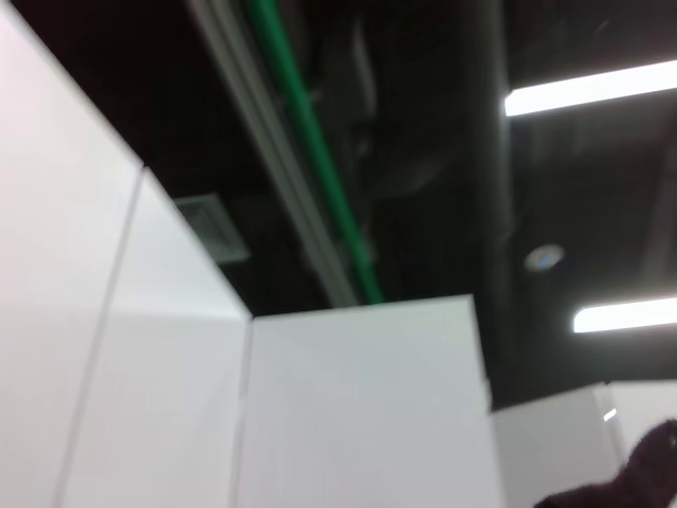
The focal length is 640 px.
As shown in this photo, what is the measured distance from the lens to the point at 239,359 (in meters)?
1.062

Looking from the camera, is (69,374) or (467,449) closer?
(69,374)

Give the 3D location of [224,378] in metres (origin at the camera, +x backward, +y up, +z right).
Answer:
(-0.988, -0.186, -0.163)

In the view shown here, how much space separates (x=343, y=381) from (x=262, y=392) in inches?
5.13

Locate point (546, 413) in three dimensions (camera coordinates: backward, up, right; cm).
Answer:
(-151.0, -36.4, 49.9)

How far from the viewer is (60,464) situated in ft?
2.008

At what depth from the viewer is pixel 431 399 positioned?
0.970 m

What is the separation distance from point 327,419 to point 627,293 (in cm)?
338.4

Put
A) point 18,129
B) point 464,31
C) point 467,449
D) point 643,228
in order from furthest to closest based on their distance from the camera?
point 643,228 → point 464,31 → point 467,449 → point 18,129

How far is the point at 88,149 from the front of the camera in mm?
741

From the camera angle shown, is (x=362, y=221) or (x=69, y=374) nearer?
(x=69, y=374)

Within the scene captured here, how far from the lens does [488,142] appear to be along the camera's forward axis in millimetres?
2900

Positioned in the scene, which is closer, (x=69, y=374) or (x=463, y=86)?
(x=69, y=374)

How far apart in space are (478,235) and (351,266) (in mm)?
697

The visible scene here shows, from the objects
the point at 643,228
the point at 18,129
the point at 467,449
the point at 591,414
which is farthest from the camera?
the point at 643,228

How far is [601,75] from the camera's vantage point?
8.684 ft

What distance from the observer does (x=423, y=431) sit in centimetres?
93.5

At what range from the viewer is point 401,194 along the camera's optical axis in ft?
10.408

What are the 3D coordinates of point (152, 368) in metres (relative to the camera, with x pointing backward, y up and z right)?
(-0.799, -0.138, -0.220)

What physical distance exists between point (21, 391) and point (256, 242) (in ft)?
8.512

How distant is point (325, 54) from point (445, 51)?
475 mm

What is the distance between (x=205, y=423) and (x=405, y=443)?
11.20 inches

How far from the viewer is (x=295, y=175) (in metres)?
2.683
